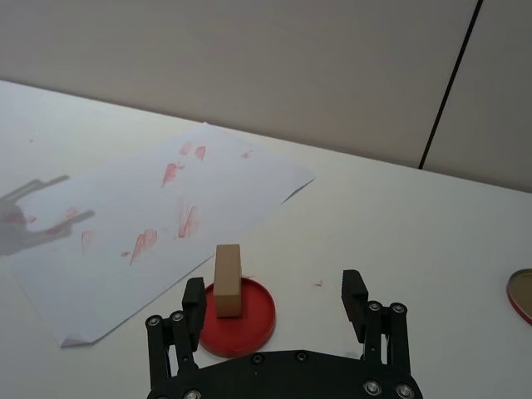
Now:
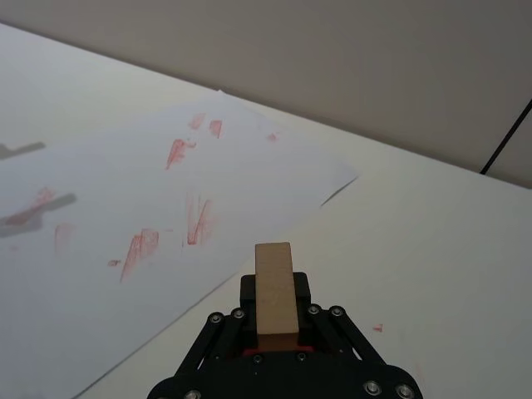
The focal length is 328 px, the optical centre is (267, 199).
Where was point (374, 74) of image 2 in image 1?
[321, 98]
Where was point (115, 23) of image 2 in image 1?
[117, 78]
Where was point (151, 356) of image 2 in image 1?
[153, 310]
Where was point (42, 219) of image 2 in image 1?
[71, 228]
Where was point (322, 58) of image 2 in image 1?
[280, 90]
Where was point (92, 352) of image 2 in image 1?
[112, 310]
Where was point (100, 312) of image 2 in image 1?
[116, 285]
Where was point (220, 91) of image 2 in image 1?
[205, 122]
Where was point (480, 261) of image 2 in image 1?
[406, 233]
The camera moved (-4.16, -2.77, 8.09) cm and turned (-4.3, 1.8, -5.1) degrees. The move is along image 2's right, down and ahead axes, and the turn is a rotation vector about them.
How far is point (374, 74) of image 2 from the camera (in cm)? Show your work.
Match in image 1: (321, 98)
Lens distortion: small
Corrected for the turn = (321, 98) rotated by (4.3, -1.8, 5.1) degrees = (322, 76)
Shift in x = 322 - 374 = -52 px
Pixels from centre = 322 - 267 = 55 px
Depth = (focal length * move right - pixels from centre * move ahead) / shift = (328 * (-4.16) - 55 * 8.09) / (-52) = (-1364.48 - 444.95) / (-52) = -1809.43 / (-52) = 34.8 cm
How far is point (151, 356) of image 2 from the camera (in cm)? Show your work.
Match in image 1: (153, 310)
Lens distortion: small
Corrected for the turn = (153, 310) rotated by (4.3, -1.8, 5.1) degrees = (136, 274)
Shift in y = 274 - 356 = -82 px
Pixels from centre = 274 - 199 = 75 px
Depth = (focal length * move down - pixels from centre * move ahead) / shift = (328 * (-2.77) - 75 * 8.09) / (-82) = (-908.56 - 606.75) / (-82) = -1515.31 / (-82) = 18.5 cm
